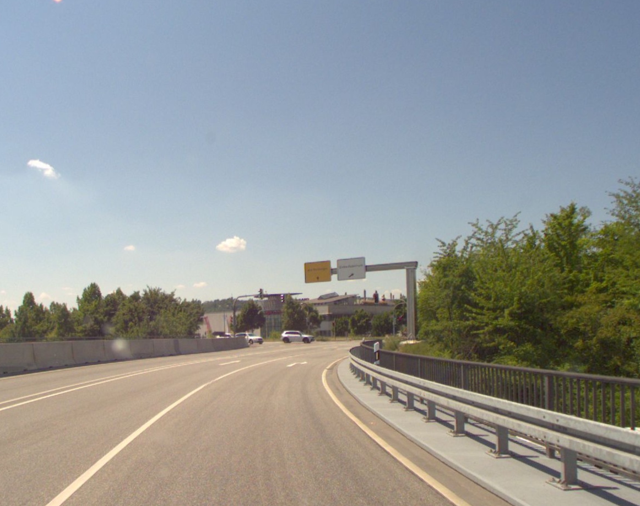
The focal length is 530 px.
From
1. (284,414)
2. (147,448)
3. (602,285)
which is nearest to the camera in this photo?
(147,448)

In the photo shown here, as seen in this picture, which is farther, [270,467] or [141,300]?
[141,300]

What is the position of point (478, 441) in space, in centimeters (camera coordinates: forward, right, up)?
(763, 210, -257)

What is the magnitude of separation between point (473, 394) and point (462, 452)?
2.47 ft

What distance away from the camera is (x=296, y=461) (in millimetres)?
6500

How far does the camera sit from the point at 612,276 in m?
36.1

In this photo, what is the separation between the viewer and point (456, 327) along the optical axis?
38.2 m

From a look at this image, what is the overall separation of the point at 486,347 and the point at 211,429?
1235 inches

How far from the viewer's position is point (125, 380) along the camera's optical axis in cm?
1739

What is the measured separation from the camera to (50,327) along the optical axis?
65414 millimetres

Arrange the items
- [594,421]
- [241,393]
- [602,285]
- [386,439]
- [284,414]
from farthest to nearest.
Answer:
[602,285], [241,393], [284,414], [386,439], [594,421]

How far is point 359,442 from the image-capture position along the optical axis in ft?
25.8

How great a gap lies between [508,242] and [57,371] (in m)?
31.2

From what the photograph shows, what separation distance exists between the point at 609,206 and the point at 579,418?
3604 cm

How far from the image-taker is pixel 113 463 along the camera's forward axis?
5896 mm

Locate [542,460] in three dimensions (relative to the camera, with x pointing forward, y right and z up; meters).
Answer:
(6.44, 2.45, -2.35)

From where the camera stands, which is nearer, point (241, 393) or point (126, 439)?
point (126, 439)

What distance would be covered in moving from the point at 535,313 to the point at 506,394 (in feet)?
97.8

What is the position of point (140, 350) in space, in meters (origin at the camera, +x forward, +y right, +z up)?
(31.82, -11.37, -5.94)

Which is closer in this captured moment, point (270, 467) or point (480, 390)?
point (270, 467)

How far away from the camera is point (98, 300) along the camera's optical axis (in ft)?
215

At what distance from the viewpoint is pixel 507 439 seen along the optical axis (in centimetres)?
680

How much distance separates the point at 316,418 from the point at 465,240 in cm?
3204
